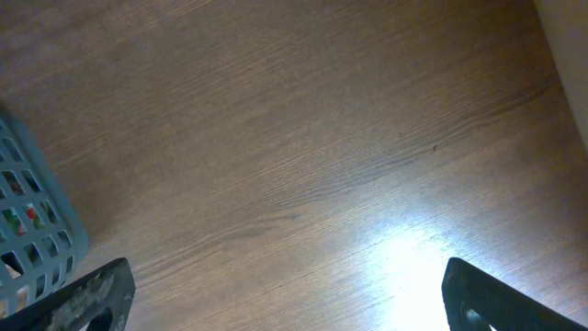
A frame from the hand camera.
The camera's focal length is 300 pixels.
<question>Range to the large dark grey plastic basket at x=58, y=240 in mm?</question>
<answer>303</answer>
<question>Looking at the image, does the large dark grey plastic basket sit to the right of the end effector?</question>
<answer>no</answer>
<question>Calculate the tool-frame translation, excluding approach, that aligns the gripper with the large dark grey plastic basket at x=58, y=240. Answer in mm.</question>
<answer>241 to the left, 125 down</answer>
